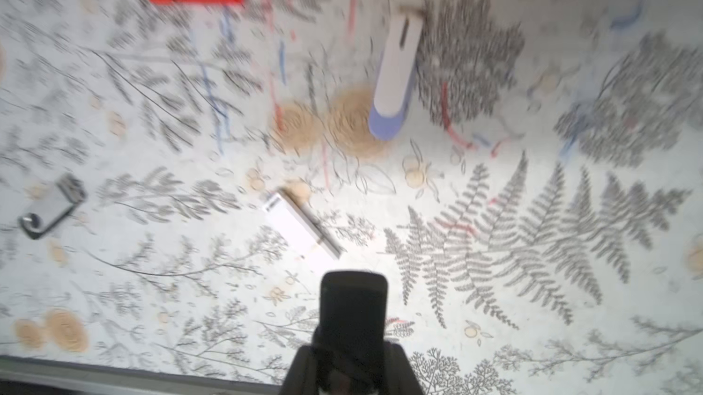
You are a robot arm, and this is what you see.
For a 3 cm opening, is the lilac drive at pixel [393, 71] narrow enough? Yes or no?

Yes

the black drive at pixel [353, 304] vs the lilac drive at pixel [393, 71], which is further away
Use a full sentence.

Out of the black drive at pixel [353, 304] and the lilac drive at pixel [393, 71], the one further from the camera is the lilac drive.

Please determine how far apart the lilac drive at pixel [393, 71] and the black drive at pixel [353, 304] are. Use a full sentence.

The distance separating the lilac drive at pixel [393, 71] and the black drive at pixel [353, 304] is roughly 11.6 cm.

